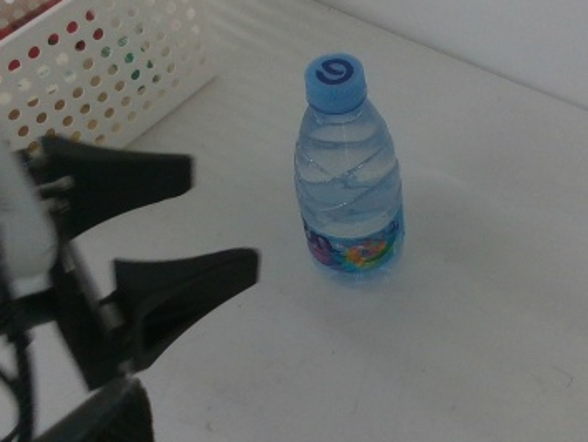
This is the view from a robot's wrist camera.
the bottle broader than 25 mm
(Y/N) Y
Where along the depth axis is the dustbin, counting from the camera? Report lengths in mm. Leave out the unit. 496
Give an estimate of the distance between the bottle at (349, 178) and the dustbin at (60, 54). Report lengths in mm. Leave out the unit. 222
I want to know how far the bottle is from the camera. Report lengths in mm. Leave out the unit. 417
